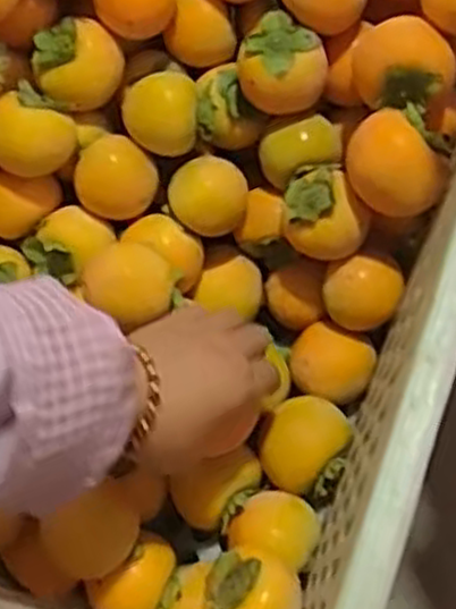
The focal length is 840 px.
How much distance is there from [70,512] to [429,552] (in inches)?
10.38

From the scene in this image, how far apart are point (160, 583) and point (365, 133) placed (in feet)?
0.995

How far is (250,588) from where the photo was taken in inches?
18.84

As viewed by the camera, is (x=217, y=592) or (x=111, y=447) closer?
(x=111, y=447)

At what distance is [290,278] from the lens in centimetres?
60.2

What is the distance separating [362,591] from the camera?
1.036 ft

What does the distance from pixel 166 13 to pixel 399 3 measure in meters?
0.156

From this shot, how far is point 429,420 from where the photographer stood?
339 mm

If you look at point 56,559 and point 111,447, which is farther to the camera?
point 56,559

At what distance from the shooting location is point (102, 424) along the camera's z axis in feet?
1.267

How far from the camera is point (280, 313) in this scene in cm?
61.2

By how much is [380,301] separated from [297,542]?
0.535 feet

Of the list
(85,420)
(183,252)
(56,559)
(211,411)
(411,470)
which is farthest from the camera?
(183,252)

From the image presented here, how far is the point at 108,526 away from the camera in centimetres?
51.6

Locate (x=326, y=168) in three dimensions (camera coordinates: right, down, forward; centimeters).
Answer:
(6.5, -9.0, 54.8)

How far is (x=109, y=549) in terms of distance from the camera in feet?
1.685

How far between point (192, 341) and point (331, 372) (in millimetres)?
128

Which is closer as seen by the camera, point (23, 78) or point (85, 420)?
point (85, 420)

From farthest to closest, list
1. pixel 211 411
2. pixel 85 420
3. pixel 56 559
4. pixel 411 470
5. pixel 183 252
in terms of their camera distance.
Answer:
1. pixel 183 252
2. pixel 56 559
3. pixel 211 411
4. pixel 85 420
5. pixel 411 470

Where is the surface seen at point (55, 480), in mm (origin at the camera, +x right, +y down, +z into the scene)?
(-75, 77, 377)

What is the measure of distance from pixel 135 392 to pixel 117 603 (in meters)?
0.183

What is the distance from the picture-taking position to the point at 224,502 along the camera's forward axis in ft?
1.786

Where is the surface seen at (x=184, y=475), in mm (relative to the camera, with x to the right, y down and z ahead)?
(-27, 106, 529)
